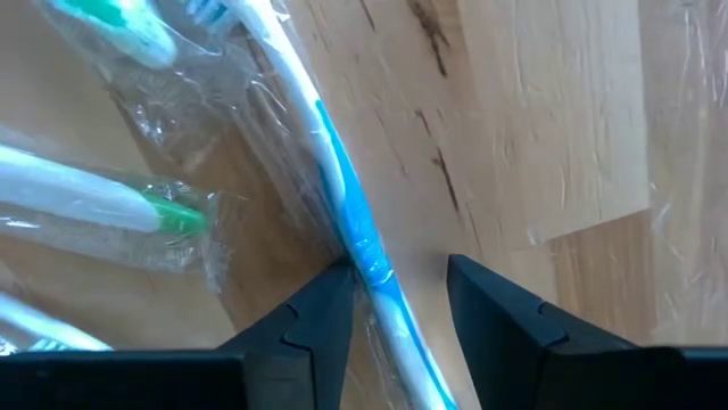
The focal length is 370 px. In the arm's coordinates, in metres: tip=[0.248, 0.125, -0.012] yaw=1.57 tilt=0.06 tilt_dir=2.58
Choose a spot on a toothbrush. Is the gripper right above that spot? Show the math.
Toothbrush: pixel (47, 187)
Where the gripper would land: (407, 266)
Error right in the image ≈ -0.087 m
Error up in the image ≈ 0.028 m
Image right, in the arm's axes = (cos(yaw), sin(yaw)) = (cos(1.57), sin(1.57)) = (0.001, 1.000)
Image up, in the arm's axes = (-sin(yaw), cos(yaw)) = (-1.000, 0.001)
Move = error right × image right + error up × image up = -0.087 × (0.001, 1.000) + 0.028 × (-1.000, 0.001) = (-0.028, -0.087) m
New position = tip + move = (0.248, 0.125) + (-0.028, -0.087) = (0.220, 0.038) m
Distance to move = √((-0.028)² + (-0.087)²) = 0.091 m
Lined up (within 0.02 m)? 0.091 ≥ 0.02, so no
